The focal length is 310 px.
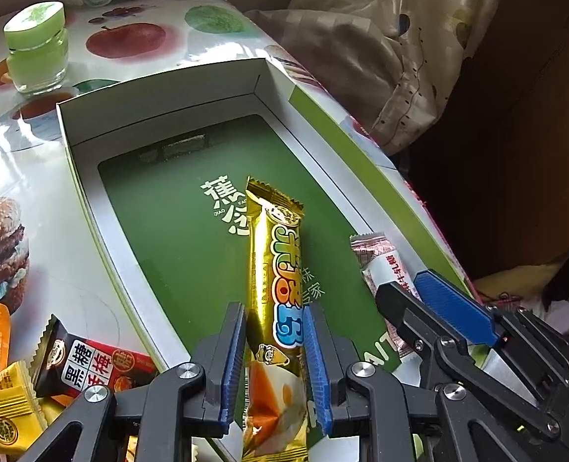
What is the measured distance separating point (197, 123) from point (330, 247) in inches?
4.64

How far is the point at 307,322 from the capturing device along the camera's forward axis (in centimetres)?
10.8

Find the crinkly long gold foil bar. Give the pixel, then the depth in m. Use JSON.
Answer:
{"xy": [274, 294], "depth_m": 0.124}

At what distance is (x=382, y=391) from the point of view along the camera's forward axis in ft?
0.227

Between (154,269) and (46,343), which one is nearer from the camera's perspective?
(46,343)

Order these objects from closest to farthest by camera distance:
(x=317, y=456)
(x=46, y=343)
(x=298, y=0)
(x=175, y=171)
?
(x=46, y=343), (x=317, y=456), (x=175, y=171), (x=298, y=0)

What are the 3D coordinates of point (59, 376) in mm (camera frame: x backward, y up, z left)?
(-83, -56, 86)

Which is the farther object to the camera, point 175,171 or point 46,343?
point 175,171

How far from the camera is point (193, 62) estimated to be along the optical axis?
229mm

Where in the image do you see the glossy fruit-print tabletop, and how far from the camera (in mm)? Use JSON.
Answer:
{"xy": [26, 151], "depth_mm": 141}

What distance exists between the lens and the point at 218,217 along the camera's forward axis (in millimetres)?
161

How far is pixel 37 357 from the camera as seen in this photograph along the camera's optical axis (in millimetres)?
84

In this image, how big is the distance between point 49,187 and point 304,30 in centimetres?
49.6

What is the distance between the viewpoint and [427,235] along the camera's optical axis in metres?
0.160

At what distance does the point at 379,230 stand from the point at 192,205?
11.4 cm

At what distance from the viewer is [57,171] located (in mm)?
143

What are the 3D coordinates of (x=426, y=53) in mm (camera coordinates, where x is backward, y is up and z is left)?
(-430, 313, -253)

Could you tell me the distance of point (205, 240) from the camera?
0.152m

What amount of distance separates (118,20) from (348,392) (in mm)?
385
